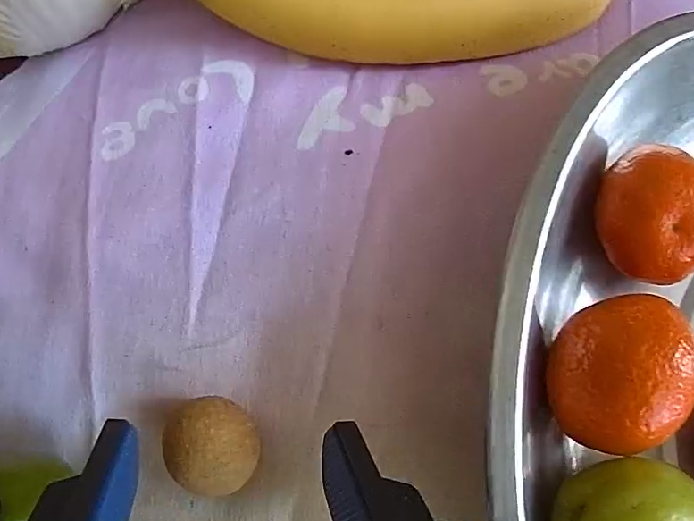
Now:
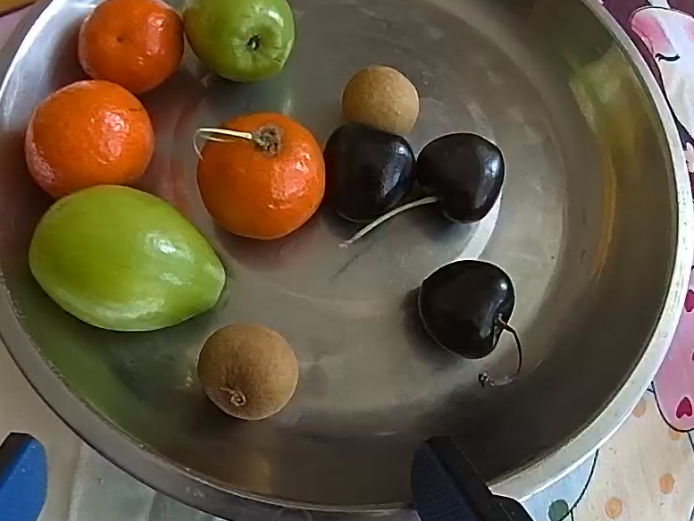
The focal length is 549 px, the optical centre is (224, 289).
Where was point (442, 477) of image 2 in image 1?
on the gripper
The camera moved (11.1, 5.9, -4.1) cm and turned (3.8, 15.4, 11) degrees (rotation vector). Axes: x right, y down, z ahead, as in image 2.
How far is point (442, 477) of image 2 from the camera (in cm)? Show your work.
Match in image 1: it moves with the camera, so can't triangulate
Depth by eye ≈ 9.4 cm
